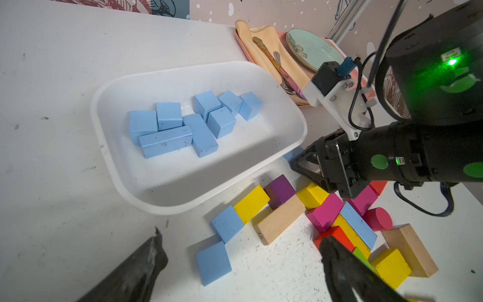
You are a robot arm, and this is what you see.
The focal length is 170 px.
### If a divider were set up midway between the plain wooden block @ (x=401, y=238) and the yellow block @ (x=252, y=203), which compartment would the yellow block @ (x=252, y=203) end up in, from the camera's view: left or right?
Left.

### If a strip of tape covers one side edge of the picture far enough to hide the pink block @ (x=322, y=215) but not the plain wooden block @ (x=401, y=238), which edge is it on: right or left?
Left.

